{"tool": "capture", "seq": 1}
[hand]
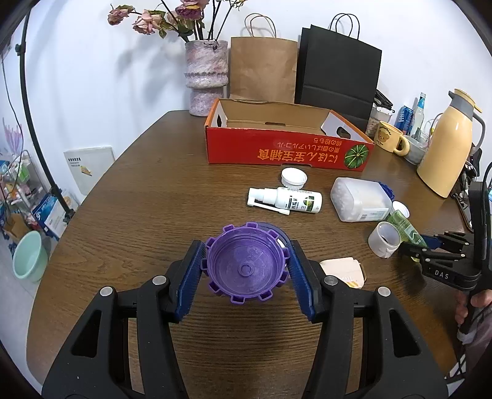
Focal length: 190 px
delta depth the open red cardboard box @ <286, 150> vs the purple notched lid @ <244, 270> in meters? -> 0.20
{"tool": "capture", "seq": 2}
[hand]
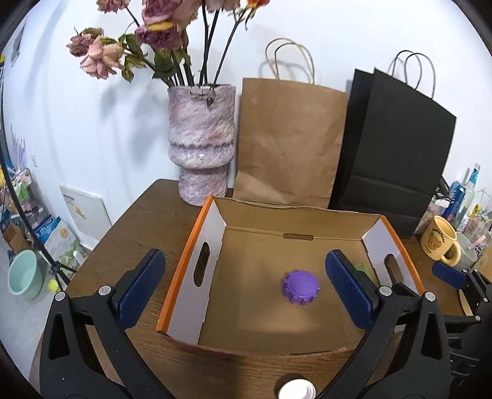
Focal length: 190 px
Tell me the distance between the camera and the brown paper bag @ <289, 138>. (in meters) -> 0.33
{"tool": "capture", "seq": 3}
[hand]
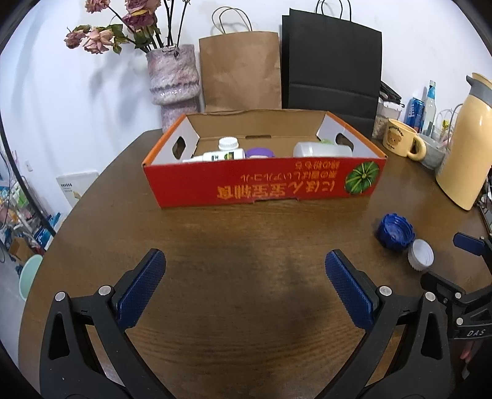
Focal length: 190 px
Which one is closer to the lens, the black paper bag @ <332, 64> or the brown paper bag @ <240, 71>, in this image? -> black paper bag
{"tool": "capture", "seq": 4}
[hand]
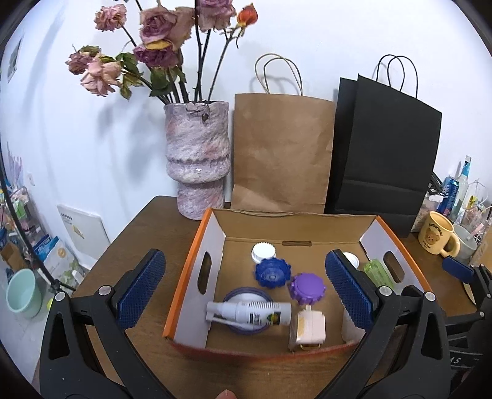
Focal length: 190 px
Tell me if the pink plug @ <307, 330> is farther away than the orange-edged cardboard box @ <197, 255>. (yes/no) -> no
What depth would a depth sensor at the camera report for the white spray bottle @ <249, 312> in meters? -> 0.18
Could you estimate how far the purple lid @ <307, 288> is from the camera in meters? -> 0.23
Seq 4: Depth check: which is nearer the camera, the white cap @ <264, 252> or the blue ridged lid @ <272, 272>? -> blue ridged lid
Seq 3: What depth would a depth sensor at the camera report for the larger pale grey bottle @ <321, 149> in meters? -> 0.24
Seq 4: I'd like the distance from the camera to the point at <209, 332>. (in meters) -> 0.18
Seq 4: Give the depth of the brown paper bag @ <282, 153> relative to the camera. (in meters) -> 0.35
